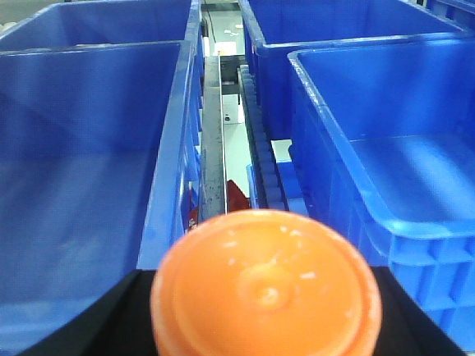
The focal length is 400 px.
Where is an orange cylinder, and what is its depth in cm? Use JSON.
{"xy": [266, 287], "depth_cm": 8.2}
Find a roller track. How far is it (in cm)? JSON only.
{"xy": [263, 156], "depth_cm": 65.1}
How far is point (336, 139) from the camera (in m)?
0.37
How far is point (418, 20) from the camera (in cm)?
76.0
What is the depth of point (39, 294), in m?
0.43
